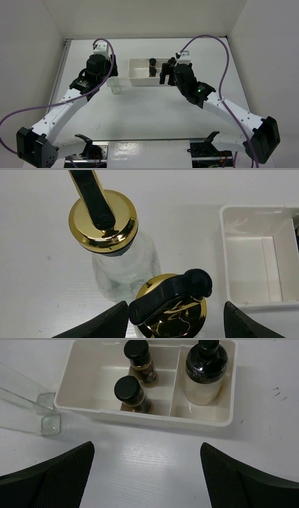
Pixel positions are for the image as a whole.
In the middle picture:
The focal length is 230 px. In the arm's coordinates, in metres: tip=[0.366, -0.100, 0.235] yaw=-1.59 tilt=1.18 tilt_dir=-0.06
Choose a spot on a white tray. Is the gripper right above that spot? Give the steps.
White tray: pixel (254, 211)
Spot straight below the gripper: (174, 304)
Offset right in the image ≈ 0.120 m
Offset up in the image ≈ 0.163 m
Image right, in the arm's axes = (cos(yaw), sin(yaw)) = (cos(-1.59), sin(-1.59)) = (-0.019, -1.000)
Image up, in the arm's axes = (-sin(yaw), cos(yaw)) = (1.000, -0.019)
Move = offset right * image right + offset up * image up = 0.120 * (-0.019, -1.000) + 0.163 * (1.000, -0.019) = (0.161, -0.123) m
Goal = tip + move = (0.366, -0.100) + (0.161, -0.123) = (0.527, -0.223) m
Length of the move = sqrt(0.161^2 + (-0.123)^2) = 0.203 m
Lined up (within 0.02 m)? 0.203 >= 0.02, so no
